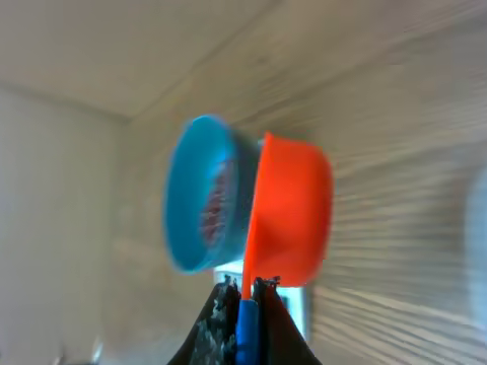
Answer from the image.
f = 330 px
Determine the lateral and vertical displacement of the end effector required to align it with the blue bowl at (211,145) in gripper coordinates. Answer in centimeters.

left by 5.6 and down by 5.8

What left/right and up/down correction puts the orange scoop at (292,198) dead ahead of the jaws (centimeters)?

right by 1.3 and up by 1.8

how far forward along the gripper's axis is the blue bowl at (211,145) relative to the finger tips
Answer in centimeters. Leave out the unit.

31.6

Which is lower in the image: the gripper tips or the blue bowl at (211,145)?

the gripper tips

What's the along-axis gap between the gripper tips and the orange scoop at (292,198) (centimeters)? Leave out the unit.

3.0

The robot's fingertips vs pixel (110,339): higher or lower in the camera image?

higher

